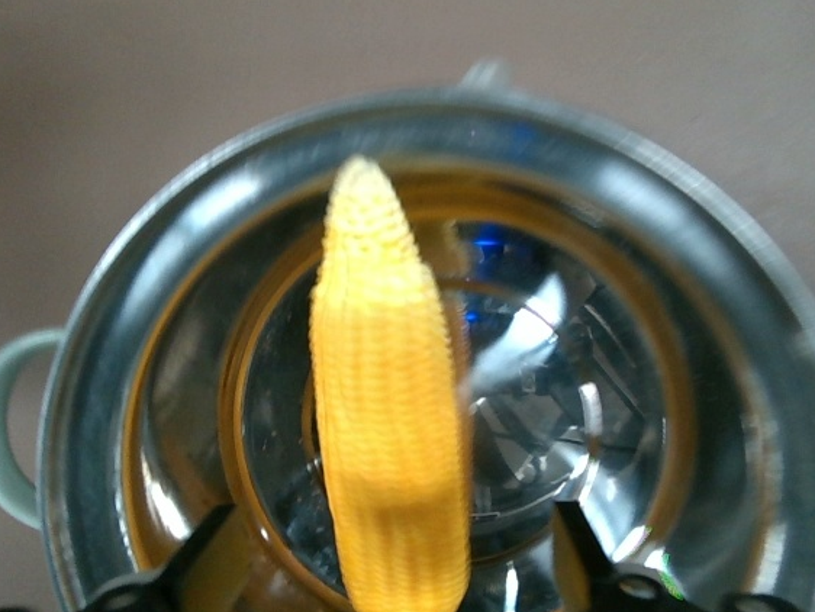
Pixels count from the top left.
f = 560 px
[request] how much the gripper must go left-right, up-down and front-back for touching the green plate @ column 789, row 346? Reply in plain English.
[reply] I can't answer that: there isn't a green plate in the photo.
